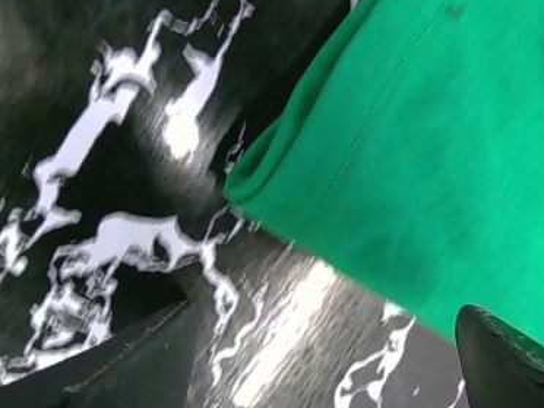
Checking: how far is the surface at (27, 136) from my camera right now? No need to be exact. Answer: About 13 cm.
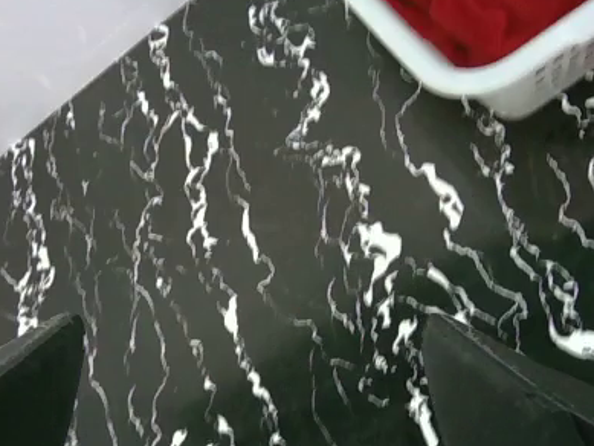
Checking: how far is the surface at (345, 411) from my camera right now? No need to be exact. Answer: About 38 cm.
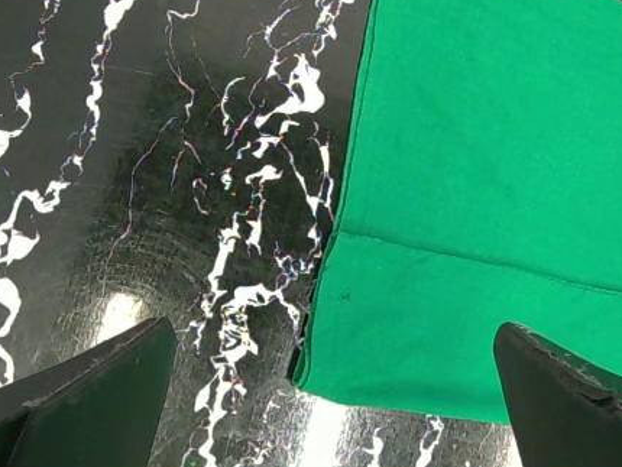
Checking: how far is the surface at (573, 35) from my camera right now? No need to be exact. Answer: About 41 cm.
